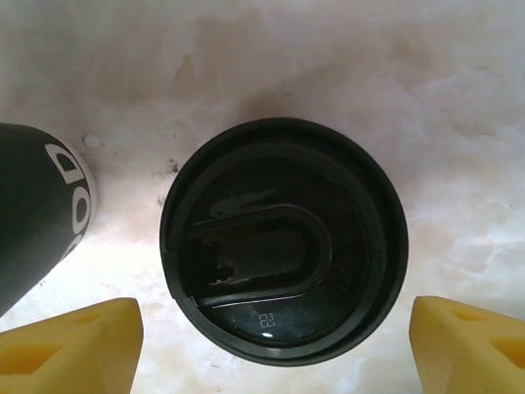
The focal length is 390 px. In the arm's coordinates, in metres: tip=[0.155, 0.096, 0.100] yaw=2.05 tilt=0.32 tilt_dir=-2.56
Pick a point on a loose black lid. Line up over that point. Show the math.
Loose black lid: at (284, 240)
Spot straight below the gripper: (279, 252)
Error right in the picture ≈ 0.001 m
Error up in the picture ≈ 0.005 m
Picture right, in the arm's axes = (cos(yaw), sin(yaw)) = (cos(2.05), sin(2.05)) = (-0.461, 0.887)
Picture up, in the arm's axes = (-sin(yaw), cos(yaw)) = (-0.887, -0.461)
Move = error right · picture right + error up · picture up = 0.001 · (-0.461, 0.887) + 0.005 · (-0.887, -0.461) = (-0.005, -0.001) m
Goal = tip + move = (0.155, 0.096) + (-0.005, -0.001) = (0.150, 0.095) m
Length of the move = √((-0.005)² + (-0.001)²) = 0.005 m
Lined up before the move (within 0.02 m)? 0.005 < 0.02, so yes
